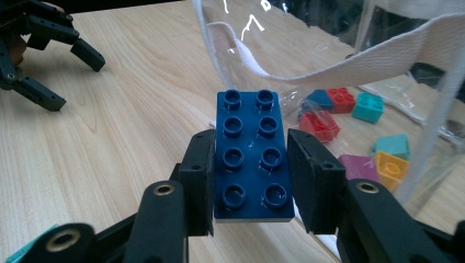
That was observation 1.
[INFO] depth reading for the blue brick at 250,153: 10.7 cm
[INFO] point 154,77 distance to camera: 32.9 cm
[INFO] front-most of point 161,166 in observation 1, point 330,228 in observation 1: point 330,228 in observation 1
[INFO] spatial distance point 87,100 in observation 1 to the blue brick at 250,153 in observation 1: 25.7 cm
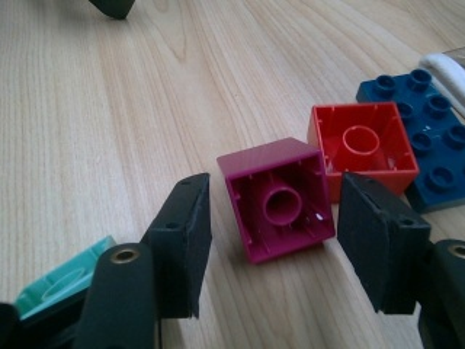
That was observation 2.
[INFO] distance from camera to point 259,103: 15.2 cm
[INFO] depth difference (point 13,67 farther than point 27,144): 2.9 cm
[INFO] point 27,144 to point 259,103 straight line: 11.0 cm
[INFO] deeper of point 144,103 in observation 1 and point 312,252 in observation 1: point 144,103 in observation 1
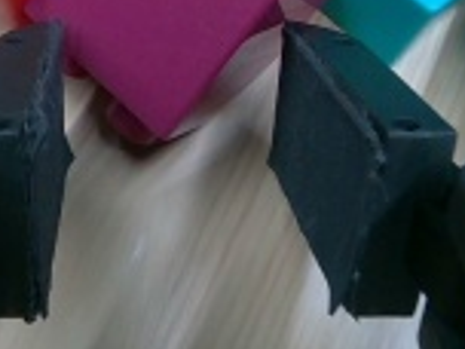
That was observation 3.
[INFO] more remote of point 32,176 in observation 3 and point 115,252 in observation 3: point 115,252 in observation 3
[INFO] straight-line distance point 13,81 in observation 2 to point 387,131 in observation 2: 18.8 cm
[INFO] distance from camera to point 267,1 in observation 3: 8.3 cm
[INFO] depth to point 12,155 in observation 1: 22.0 cm
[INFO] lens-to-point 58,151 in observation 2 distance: 14.7 cm
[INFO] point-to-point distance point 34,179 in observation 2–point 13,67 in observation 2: 8.1 cm
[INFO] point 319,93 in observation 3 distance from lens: 8.2 cm
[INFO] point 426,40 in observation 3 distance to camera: 12.5 cm
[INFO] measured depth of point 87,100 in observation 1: 28.2 cm
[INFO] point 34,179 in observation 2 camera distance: 14.0 cm
